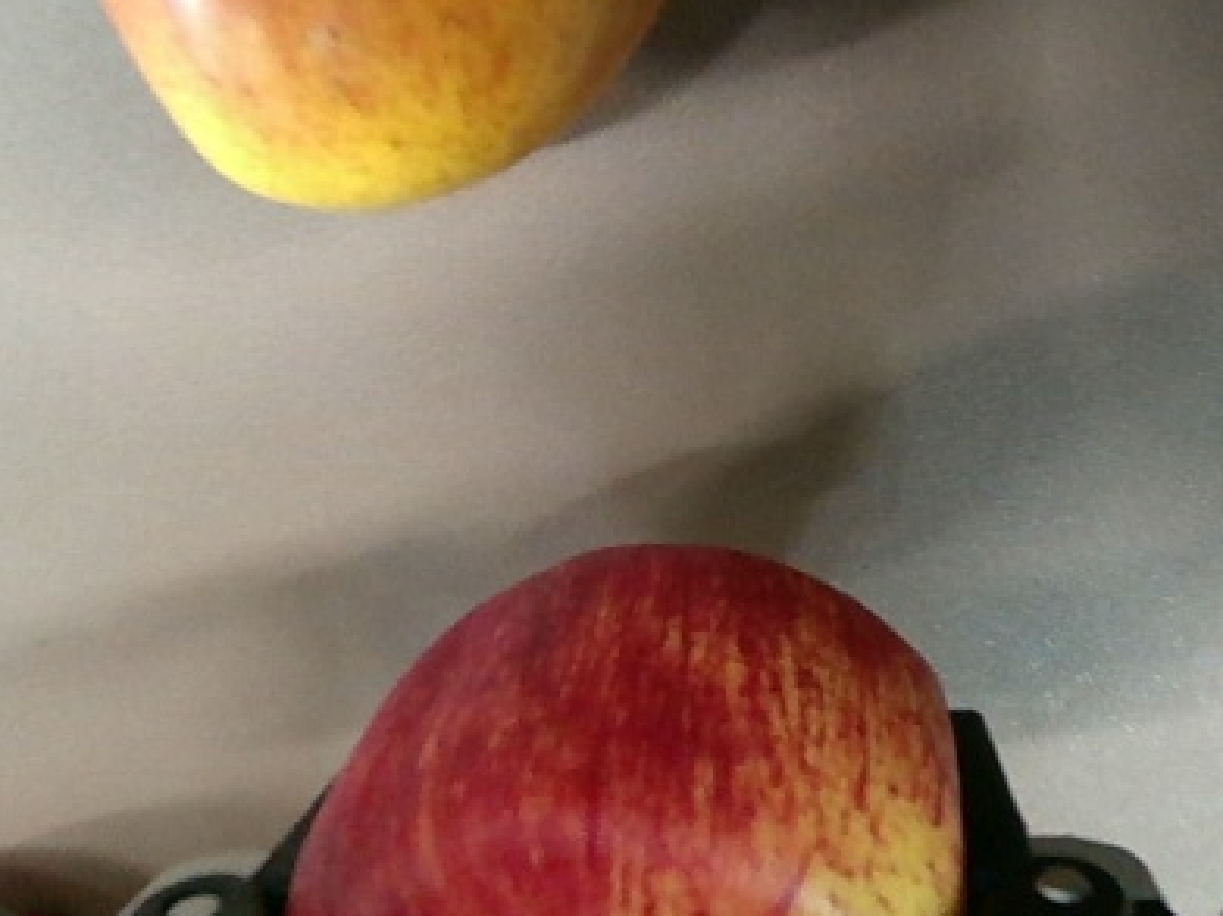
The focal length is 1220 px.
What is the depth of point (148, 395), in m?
0.16
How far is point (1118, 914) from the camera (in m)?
0.11
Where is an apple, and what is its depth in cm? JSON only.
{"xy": [655, 805], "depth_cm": 10.2}
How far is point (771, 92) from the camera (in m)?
0.14
